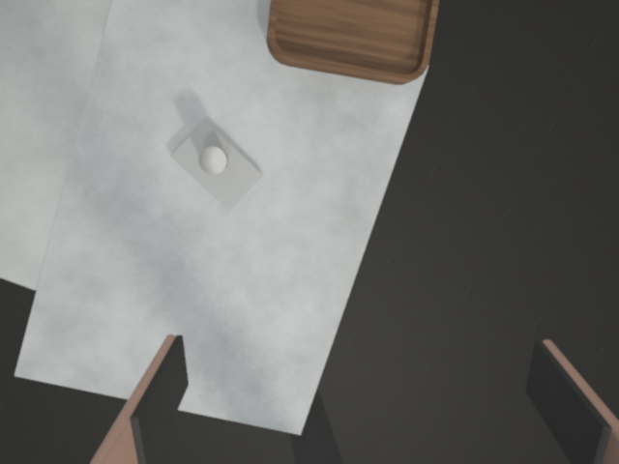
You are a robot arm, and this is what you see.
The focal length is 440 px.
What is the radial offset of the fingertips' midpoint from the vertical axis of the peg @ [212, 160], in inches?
3.4 inches
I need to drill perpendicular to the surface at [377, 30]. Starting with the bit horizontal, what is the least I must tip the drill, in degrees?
90 degrees
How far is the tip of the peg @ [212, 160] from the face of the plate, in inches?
1.8 inches
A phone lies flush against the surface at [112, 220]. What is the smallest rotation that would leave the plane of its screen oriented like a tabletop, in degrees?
0 degrees
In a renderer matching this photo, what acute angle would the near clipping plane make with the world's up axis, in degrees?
77 degrees
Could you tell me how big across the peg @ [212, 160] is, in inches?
1.1 inches
